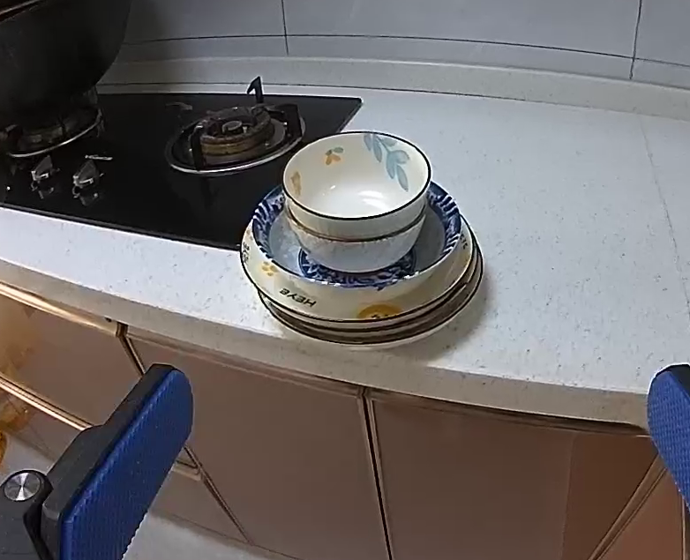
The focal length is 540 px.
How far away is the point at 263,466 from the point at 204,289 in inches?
12.04

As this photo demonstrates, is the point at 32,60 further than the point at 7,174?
No

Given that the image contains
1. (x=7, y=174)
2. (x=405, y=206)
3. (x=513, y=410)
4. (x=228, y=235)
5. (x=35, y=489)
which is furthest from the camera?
(x=7, y=174)

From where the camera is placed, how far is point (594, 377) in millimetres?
396

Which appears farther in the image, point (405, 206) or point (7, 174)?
point (7, 174)

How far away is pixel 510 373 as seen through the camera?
1.354ft

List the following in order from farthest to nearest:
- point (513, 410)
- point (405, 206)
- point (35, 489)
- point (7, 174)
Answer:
point (7, 174) → point (513, 410) → point (405, 206) → point (35, 489)

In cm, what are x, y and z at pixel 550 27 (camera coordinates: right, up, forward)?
(31.6, 39.2, 73.7)

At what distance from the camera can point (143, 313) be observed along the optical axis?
53.3 centimetres

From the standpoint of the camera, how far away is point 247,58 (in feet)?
3.118

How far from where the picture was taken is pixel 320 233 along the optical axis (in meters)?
0.404

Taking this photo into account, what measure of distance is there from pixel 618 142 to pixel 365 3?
46.6 centimetres

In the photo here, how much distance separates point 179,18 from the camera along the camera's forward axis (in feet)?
3.084

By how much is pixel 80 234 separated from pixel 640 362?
63.2 cm

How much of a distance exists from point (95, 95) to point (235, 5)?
1.092 feet

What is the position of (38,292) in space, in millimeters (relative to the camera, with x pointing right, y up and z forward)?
(-387, -26, 606)

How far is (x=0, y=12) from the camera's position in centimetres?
59.7

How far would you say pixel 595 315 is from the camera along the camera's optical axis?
447 mm

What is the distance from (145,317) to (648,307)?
491mm

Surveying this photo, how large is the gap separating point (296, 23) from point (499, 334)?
691 millimetres

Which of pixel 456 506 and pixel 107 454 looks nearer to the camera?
pixel 107 454

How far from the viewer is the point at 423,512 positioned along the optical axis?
65.8 cm

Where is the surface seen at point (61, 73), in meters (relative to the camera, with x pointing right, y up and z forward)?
(-0.460, 0.307, 0.731)
